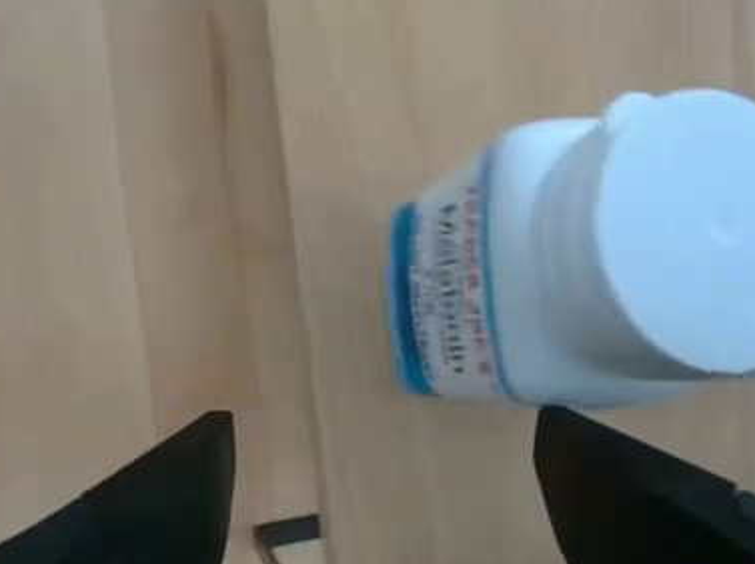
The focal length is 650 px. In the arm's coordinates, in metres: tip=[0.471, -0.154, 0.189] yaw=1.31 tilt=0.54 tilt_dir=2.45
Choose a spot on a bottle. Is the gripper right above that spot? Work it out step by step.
Bottle: pixel (613, 257)
Going straight down, the gripper lands at: (323, 440)
Offset right in the picture ≈ 0.018 m
Offset up in the picture ≈ 0.026 m
Picture right, in the arm's axes = (cos(yaw), sin(yaw)) = (cos(1.31), sin(1.31)) = (0.258, 0.966)
Picture up, in the arm's axes = (-sin(yaw), cos(yaw)) = (-0.966, 0.258)
Move = offset right × picture right + offset up × picture up = 0.018 × (0.258, 0.966) + 0.026 × (-0.966, 0.258) = (-0.020, 0.024) m
Target = tip + move = (0.471, -0.154) + (-0.020, 0.024) = (0.451, -0.130) m
Distance to move = √((-0.020)² + 0.024²) = 0.031 m
Lined up (within 0.02 m)? 0.031 ≥ 0.02, so no
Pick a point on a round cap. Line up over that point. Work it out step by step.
Round cap: pixel (711, 199)
Going straight down, the gripper lands at: (323, 440)
Offset right in the picture ≈ 0.032 m
Offset up in the picture ≈ 0.034 m
Picture right, in the arm's axes = (cos(yaw), sin(yaw)) = (cos(1.31), sin(1.31)) = (0.258, 0.966)
Picture up, in the arm's axes = (-sin(yaw), cos(yaw)) = (-0.966, 0.258)
Move = offset right × picture right + offset up × picture up = 0.032 × (0.258, 0.966) + 0.034 × (-0.966, 0.258) = (-0.025, 0.040) m
Target = tip + move = (0.471, -0.154) + (-0.025, 0.040) = (0.446, -0.114) m
Distance to move = √((-0.025)² + 0.040²) = 0.047 m
Lined up already (within 0.02 m)? 0.047 ≥ 0.02, so no
